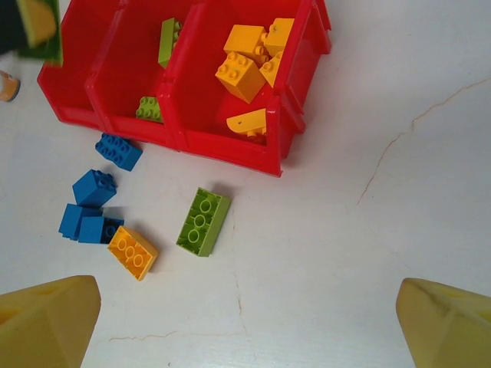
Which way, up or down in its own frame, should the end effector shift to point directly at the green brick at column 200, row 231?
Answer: Move the gripper down.
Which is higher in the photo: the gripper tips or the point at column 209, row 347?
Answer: The gripper tips are higher in the photo.
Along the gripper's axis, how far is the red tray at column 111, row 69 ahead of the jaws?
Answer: The red tray at column 111, row 69: 31.0 cm.
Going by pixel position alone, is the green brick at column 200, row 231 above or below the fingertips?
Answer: The green brick at column 200, row 231 appears above the fingertips in the image.
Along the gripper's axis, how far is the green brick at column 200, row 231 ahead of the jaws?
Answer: The green brick at column 200, row 231: 18.1 cm.
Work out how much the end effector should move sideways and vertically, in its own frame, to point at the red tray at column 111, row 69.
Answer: Shift 16.2 cm left and 3.4 cm up.
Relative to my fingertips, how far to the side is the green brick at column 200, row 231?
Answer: Should be 4.7 cm left.
